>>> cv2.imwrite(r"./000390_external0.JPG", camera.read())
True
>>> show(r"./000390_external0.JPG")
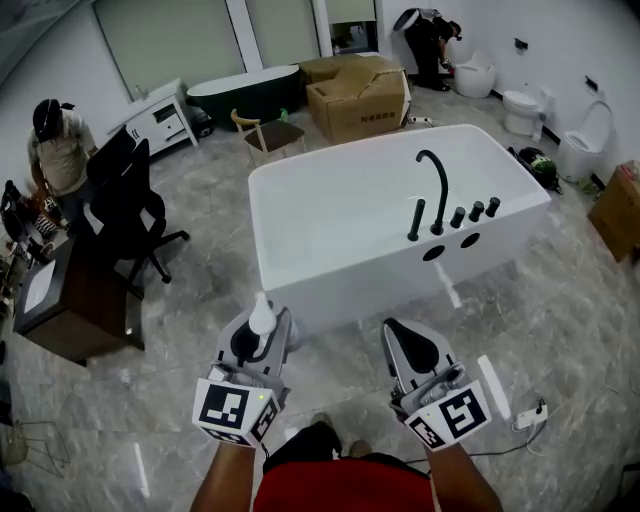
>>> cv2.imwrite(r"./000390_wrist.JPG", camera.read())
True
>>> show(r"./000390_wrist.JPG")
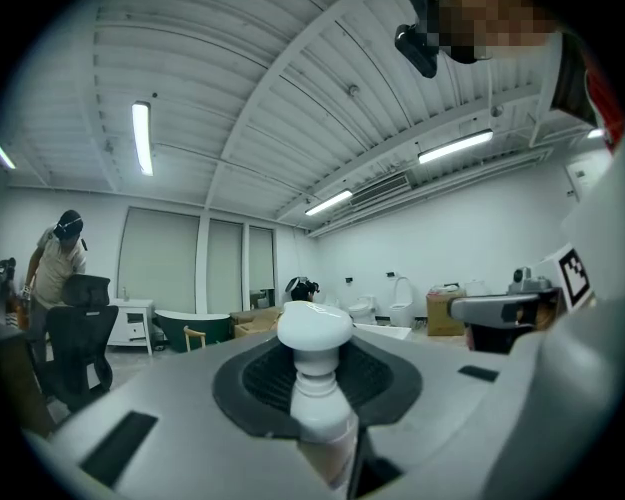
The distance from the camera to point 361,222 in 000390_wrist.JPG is 3.80 metres.
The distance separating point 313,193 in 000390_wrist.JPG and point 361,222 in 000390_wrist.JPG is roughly 1.65 metres.
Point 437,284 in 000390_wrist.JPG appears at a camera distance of 2.47 metres.
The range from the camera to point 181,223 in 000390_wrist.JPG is 2.50 metres.
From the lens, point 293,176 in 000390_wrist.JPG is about 2.53 metres away.
